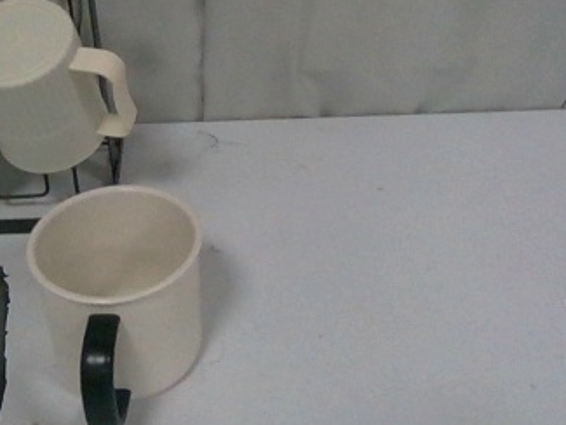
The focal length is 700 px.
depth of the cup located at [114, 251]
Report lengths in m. 0.436 m
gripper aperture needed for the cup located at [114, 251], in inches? 3.2 in
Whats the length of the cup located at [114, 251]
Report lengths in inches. 4.7 in
